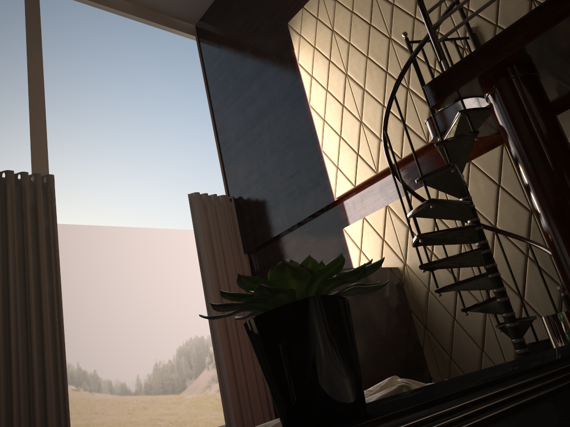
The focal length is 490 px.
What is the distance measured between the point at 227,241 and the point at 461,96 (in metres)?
3.91

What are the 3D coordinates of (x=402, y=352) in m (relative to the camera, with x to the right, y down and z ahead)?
(0.99, 1.17, 4.14)

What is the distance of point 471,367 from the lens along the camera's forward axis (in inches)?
156

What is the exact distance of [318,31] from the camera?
5.58 meters

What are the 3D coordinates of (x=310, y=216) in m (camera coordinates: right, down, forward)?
(0.29, 0.03, 5.59)

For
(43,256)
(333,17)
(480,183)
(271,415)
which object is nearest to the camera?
(480,183)

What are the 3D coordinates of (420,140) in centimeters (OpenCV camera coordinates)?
(123, -66, 447)

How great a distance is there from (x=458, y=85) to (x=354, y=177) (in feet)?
6.78

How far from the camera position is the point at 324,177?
5.41m

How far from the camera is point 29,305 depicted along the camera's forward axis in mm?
4581

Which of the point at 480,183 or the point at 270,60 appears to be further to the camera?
the point at 270,60

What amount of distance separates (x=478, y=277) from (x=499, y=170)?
101cm

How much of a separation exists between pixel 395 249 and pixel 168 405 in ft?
10.8

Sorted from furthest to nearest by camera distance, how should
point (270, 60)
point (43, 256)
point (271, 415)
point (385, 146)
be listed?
point (270, 60) → point (271, 415) → point (43, 256) → point (385, 146)

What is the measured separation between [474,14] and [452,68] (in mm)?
342

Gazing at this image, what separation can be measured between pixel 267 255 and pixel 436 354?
102 inches

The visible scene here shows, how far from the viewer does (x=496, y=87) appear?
298 centimetres

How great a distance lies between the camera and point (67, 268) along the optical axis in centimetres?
567

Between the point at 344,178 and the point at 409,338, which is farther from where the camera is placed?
the point at 344,178

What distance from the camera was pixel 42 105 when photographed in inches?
220

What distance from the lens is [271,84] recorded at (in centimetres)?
622

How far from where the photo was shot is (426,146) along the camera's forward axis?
4.46m

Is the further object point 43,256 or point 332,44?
point 332,44
